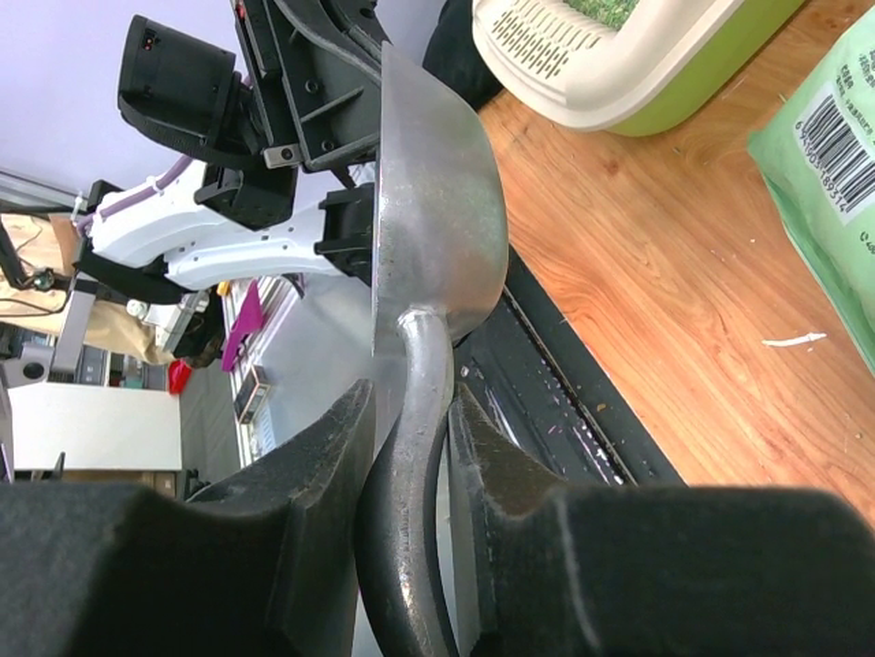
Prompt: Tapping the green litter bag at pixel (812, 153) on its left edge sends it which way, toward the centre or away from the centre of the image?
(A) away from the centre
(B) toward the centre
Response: A

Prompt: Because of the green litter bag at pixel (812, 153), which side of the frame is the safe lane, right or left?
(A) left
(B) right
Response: A

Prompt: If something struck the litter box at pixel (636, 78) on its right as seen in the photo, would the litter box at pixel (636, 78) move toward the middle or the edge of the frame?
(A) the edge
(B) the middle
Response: B

